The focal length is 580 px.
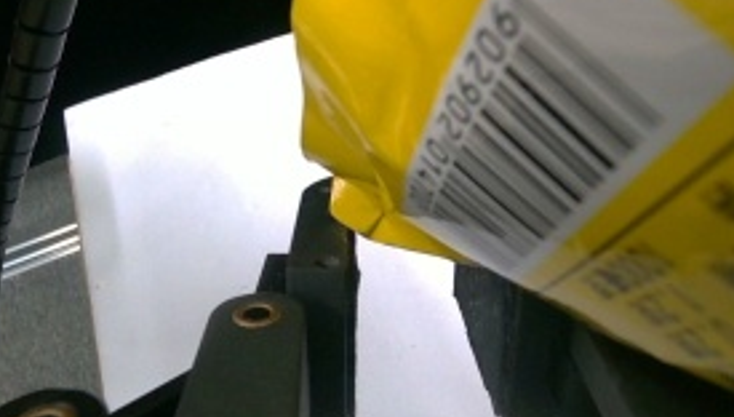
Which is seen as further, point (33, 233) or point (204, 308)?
point (33, 233)

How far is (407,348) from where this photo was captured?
9.37 inches

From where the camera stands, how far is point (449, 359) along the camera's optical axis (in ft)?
0.76

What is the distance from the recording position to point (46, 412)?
6.2 centimetres

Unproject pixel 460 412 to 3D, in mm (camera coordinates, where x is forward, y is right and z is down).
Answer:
(218, 35, 76)

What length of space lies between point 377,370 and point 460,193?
0.18 metres

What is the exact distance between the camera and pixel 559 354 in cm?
7.9

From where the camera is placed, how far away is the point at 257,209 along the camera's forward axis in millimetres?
297

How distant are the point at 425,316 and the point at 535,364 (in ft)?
0.55

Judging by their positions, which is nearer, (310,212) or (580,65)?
(580,65)

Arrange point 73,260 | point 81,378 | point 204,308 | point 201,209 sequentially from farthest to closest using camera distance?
point 73,260
point 81,378
point 201,209
point 204,308

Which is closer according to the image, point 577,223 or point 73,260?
point 577,223

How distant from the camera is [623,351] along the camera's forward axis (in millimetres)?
68

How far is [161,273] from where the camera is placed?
0.911 ft

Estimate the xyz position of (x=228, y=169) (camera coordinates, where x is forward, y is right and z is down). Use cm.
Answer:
(31.9, -7.6, -2.1)

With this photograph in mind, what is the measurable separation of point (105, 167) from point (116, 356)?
0.13 m

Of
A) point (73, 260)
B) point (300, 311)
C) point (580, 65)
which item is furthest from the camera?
point (73, 260)

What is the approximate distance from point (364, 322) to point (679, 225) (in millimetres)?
207

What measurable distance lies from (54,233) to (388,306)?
1.15 metres

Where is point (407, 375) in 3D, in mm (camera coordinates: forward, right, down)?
(230, 16, 66)

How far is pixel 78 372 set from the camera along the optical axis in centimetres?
97.5

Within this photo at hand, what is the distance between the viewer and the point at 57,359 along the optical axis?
99.7 cm

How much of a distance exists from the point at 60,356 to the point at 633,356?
1.11 meters
